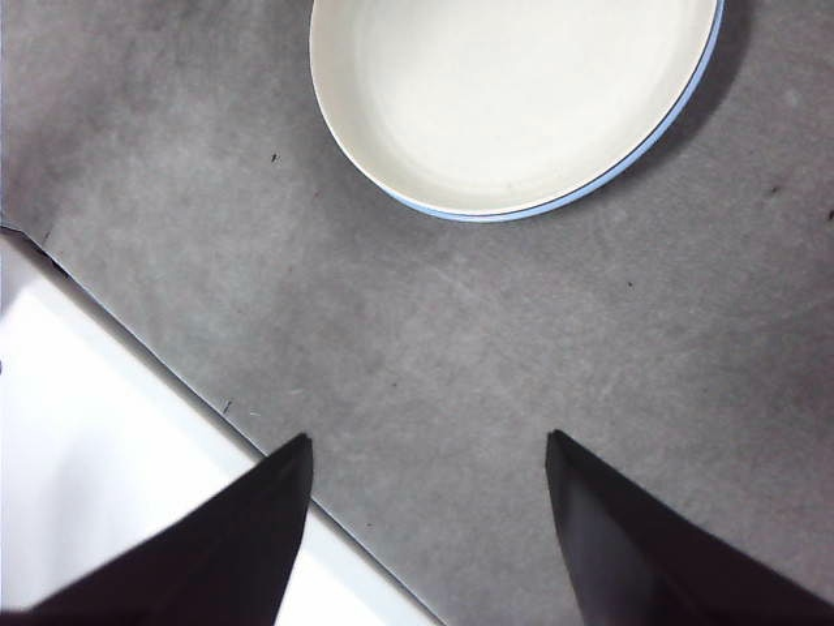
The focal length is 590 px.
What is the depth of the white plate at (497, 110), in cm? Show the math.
Actual span ≈ 18.5 cm
Edges: (322, 110), (679, 110)
Span in the image = 679 - 322 = 357 px
Distance from the camera = focal length × actual span / span in the image = 590 × 18.5 / 357 = 30.6 cm
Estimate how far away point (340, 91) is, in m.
0.34
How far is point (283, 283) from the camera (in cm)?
35.9
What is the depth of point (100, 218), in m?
0.43
